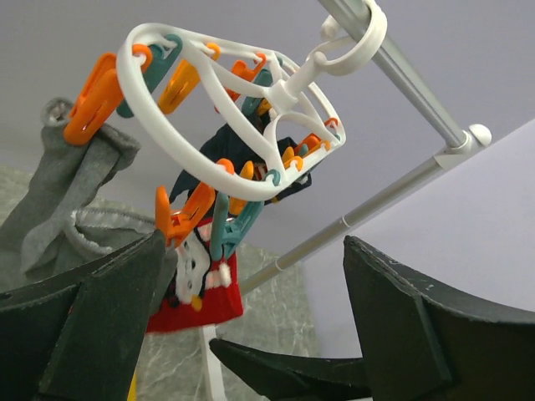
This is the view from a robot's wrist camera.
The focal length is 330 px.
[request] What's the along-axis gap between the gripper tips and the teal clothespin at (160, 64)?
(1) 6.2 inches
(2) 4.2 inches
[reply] 2
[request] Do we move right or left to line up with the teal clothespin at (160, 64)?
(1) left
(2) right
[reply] 1
